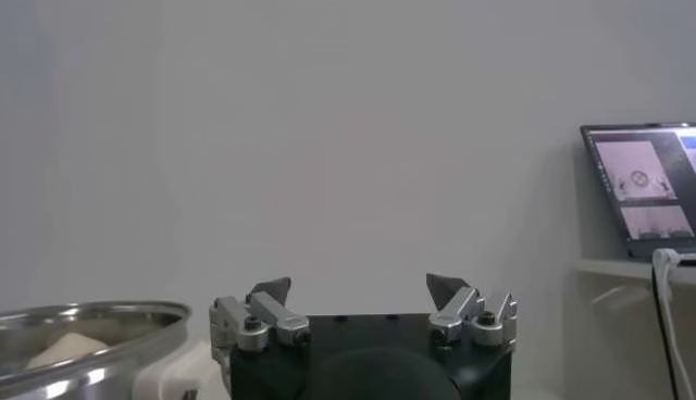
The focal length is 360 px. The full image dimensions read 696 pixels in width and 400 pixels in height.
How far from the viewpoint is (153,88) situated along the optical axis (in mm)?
623

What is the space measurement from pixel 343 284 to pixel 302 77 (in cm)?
37.1

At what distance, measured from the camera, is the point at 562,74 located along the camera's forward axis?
0.675 meters

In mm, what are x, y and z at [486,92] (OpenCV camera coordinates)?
(252, -210, 660)

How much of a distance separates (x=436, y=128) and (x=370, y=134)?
12.2 centimetres

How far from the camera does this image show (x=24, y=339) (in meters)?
0.391

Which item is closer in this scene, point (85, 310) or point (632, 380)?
point (85, 310)

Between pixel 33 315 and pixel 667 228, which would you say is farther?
pixel 667 228

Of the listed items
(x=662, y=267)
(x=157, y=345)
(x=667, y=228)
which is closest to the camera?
(x=157, y=345)

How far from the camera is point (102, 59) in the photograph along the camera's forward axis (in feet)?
2.049

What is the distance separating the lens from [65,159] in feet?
1.990

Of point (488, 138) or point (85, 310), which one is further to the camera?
point (488, 138)

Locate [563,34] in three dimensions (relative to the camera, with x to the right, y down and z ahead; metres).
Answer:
(0.410, -0.331, 0.681)

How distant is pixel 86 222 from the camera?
0.600m

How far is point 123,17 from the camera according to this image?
63.8 cm

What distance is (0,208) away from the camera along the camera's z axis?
59.7 cm

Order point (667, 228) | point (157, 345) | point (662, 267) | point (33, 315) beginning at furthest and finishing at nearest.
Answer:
point (667, 228) > point (662, 267) > point (33, 315) > point (157, 345)

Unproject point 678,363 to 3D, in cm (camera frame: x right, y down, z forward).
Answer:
(41.2, 19.7, 44.7)

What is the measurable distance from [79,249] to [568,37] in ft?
3.164

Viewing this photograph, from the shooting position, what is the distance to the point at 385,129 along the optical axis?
63.9 cm

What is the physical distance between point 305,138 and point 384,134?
141 mm

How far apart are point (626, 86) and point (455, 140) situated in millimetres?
364

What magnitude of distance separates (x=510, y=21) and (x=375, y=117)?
0.326 metres
